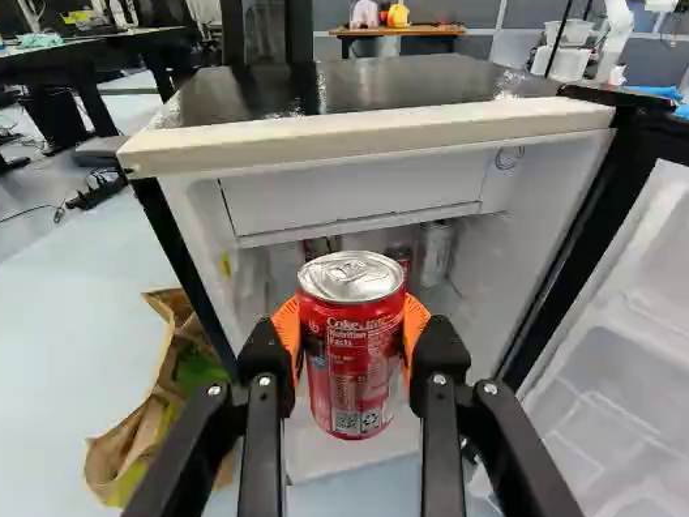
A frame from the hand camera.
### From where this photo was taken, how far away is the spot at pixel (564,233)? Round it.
37cm

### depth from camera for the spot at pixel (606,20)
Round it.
216cm

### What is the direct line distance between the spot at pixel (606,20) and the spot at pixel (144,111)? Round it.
438cm

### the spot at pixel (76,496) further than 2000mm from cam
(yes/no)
No

